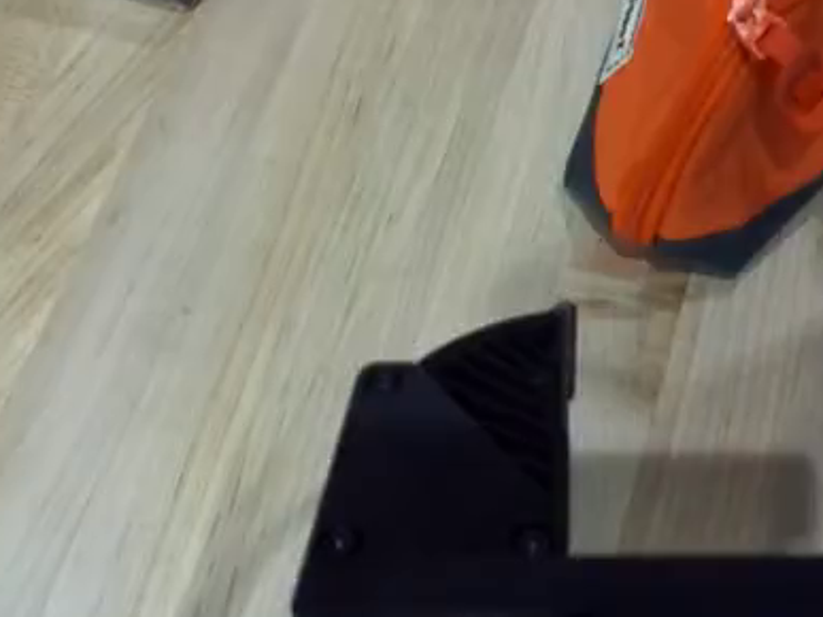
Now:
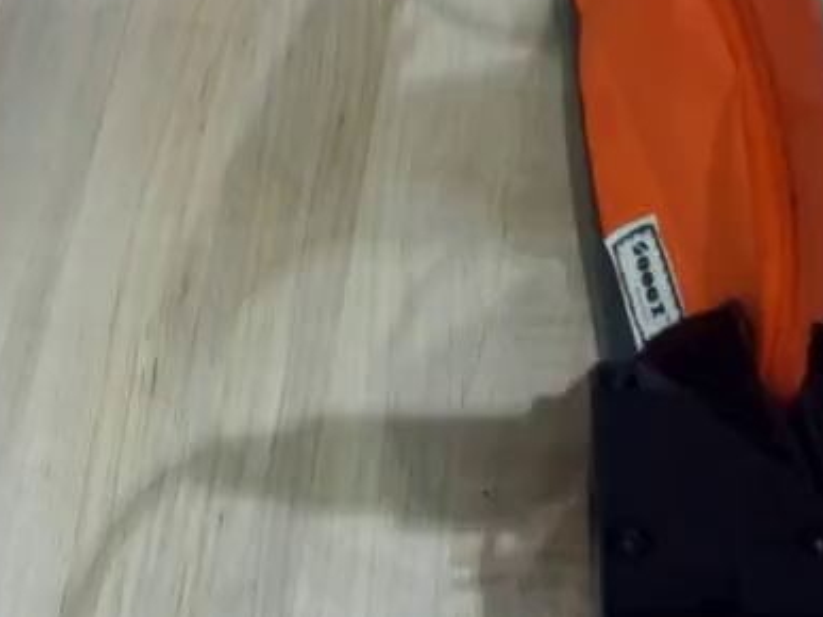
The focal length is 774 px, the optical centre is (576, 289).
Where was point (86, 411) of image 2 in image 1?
[305, 125]
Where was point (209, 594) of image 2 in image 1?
[372, 272]
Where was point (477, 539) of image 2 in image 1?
[586, 273]
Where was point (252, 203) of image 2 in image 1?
out of view
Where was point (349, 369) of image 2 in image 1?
[507, 127]
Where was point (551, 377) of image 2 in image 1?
hidden
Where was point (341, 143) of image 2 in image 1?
out of view
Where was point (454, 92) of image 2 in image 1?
out of view
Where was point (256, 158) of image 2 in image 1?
out of view
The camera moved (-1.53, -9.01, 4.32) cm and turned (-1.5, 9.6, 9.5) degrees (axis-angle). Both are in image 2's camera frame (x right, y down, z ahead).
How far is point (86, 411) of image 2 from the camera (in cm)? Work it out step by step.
Same point in image 1: (305, 125)
Lens distortion: small
Without the rotation = (305, 125) rotated by (1.5, -9.6, -9.5) degrees = (119, 152)
Shift in y = 152 - 411 = -259 px
Pixels from centre = 152 - 289 = -137 px
Depth = (focal length * move down - pixels from centre * move ahead) / shift = (774 * (-9.01) - (-137) * 4.32) / (-259) = (-6973.74 - (-591.84)) / (-259) = -6381.9 / (-259) = 24.6 cm
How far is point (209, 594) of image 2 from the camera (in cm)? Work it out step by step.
Same point in image 1: (372, 272)
Lens distortion: small
Without the rotation = (372, 272) rotated by (1.5, -9.6, -9.5) degrees = (224, 297)
Shift in y = 297 - 594 = -297 px
Pixels from centre = 297 - 289 = 8 px
Depth = (focal length * move down - pixels from centre * move ahead) / shift = (774 * (-9.01) - 8 * 4.32) / (-297) = (-6973.74 - 34.56) / (-297) = -7008.3 / (-297) = 23.6 cm
